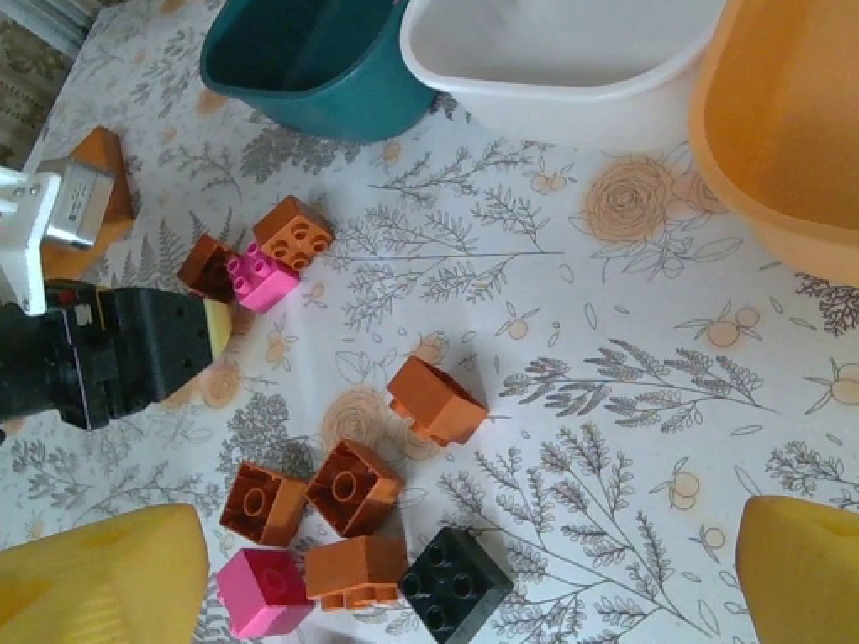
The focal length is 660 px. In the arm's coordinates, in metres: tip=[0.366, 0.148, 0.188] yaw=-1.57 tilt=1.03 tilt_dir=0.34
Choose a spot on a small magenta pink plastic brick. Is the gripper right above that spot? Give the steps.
Small magenta pink plastic brick: at (263, 279)
Spot straight below the gripper: (709, 592)
Offset right in the image ≈ -0.210 m
Offset up in the image ≈ 0.171 m
Image right, in the arm's axes = (cos(yaw), sin(yaw)) = (cos(-1.57), sin(-1.57)) = (0.001, -1.000)
Image up, in the arm's axes = (-sin(yaw), cos(yaw)) = (1.000, 0.001)
Move = offset right * image right + offset up * image up = -0.210 * (0.001, -1.000) + 0.171 * (1.000, 0.001) = (0.171, 0.210) m
Target = tip + move = (0.366, 0.148) + (0.171, 0.210) = (0.537, 0.358) m
Length of the move = sqrt(0.171^2 + 0.210^2) = 0.271 m
Lined up (within 0.02 m)? 0.271 >= 0.02, so no
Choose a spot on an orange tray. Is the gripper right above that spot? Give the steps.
Orange tray: at (846, 100)
Spot straight below the gripper: (709, 592)
Offset right in the image ≈ 0.090 m
Offset up in the image ≈ 0.175 m
Image right, in the arm's axes = (cos(yaw), sin(yaw)) = (cos(-1.57), sin(-1.57)) = (0.001, -1.000)
Image up, in the arm's axes = (-sin(yaw), cos(yaw)) = (1.000, 0.001)
Move = offset right * image right + offset up * image up = 0.090 * (0.001, -1.000) + 0.175 * (1.000, 0.001) = (0.175, -0.090) m
Target = tip + move = (0.366, 0.148) + (0.175, -0.090) = (0.541, 0.058) m
Length of the move = sqrt(0.175^2 + (-0.090)^2) = 0.197 m
Lined up (within 0.02 m)? 0.197 >= 0.02, so no
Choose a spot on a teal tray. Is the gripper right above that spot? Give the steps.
Teal tray: at (303, 36)
Spot straight below the gripper: (709, 592)
Offset right in the image ≈ -0.204 m
Offset up in the image ≈ 0.366 m
Image right, in the arm's axes = (cos(yaw), sin(yaw)) = (cos(-1.57), sin(-1.57)) = (0.001, -1.000)
Image up, in the arm's axes = (-sin(yaw), cos(yaw)) = (1.000, 0.001)
Move = offset right * image right + offset up * image up = -0.204 * (0.001, -1.000) + 0.366 * (1.000, 0.001) = (0.366, 0.204) m
Target = tip + move = (0.366, 0.148) + (0.366, 0.204) = (0.732, 0.352) m
Length of the move = sqrt(0.366^2 + 0.204^2) = 0.419 m
Lined up (within 0.02 m)? 0.419 >= 0.02, so no
